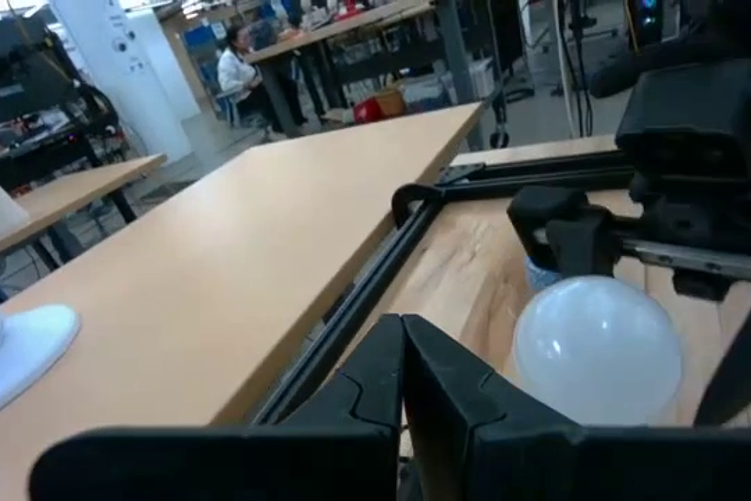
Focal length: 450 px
Sideways distance, fingertips to the lightbulb at column 598, row 343? [millimeters] Answer: 69 mm right
How far forward must the end effector still travel before its fingertips draw even with the lightbulb at column 598, row 343? [millimeters] Answer: 33 mm
As the gripper's camera sees it, which way, up or down, to aim at the lightbulb at column 598, row 343? Answer: down
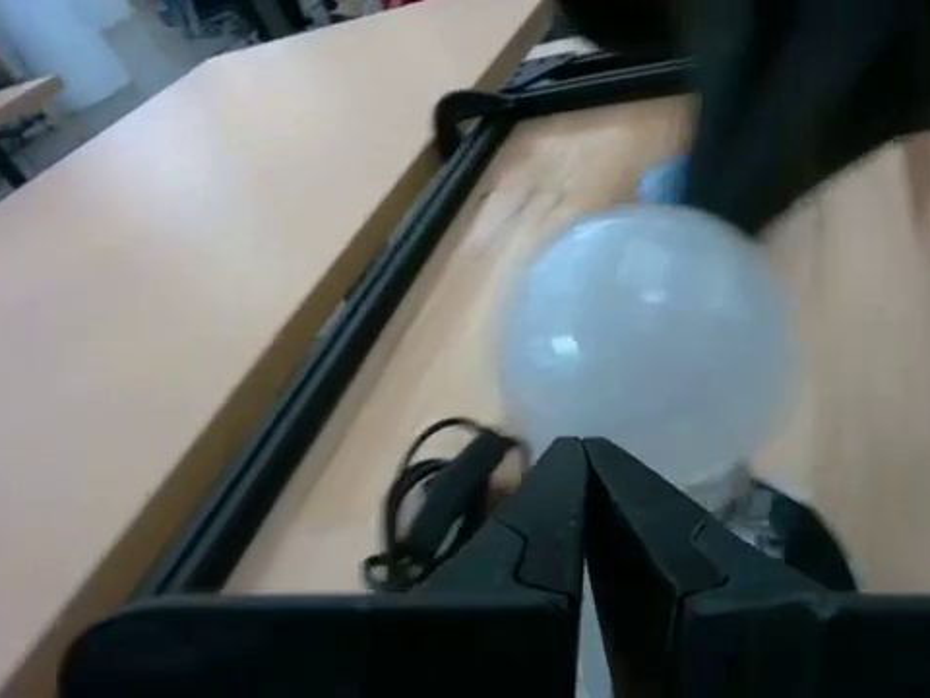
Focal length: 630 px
Sideways distance, fingertips to the lightbulb at column 648, row 359? [millimeters] Answer: 14 mm right
How far forward must the end effector still travel before its fingertips draw even with the lightbulb at column 648, row 359? [millimeters] Answer: 20 mm
As the gripper's camera sees it, which way, up or down, to aim at the lightbulb at column 648, row 359? Answer: up
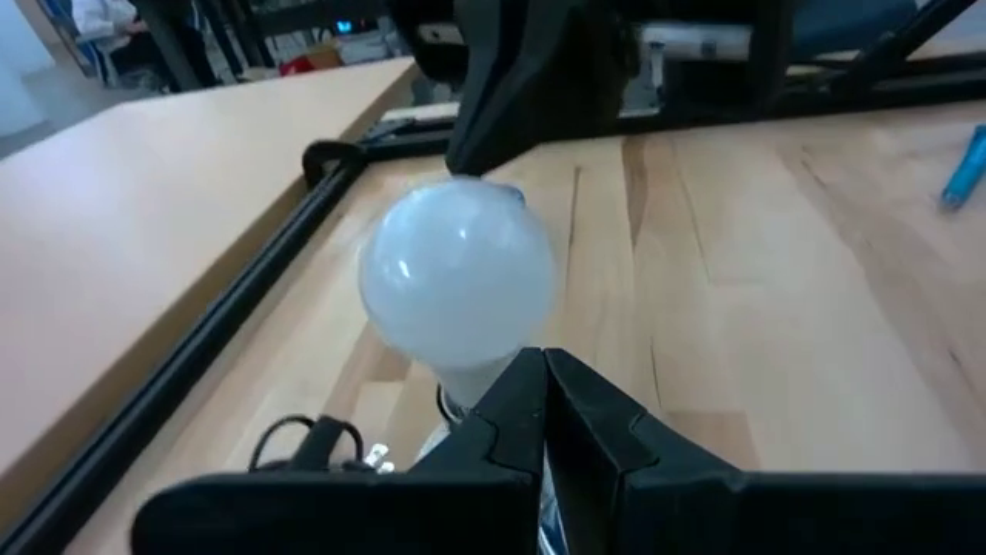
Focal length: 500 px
Sideways distance, fingertips to the bulb? [millimeters] Answer: 21 mm left
How far forward must the end effector still travel before its fingertips draw even with the bulb? [millimeters] Answer: 31 mm
As the gripper's camera sees it, which way, up or down, to aim at the bulb? Answer: up
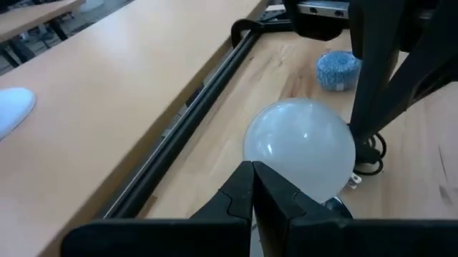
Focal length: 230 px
Sideways distance, fingertips to the lightbulb at column 298, row 135? [millimeters] Answer: 23 mm right
How far forward must the end effector still travel before its fingertips draw even with the lightbulb at column 298, row 135? [millimeters] Answer: 11 mm
As the gripper's camera sees it, which way, up or down, to aim at the lightbulb at column 298, row 135? Answer: up
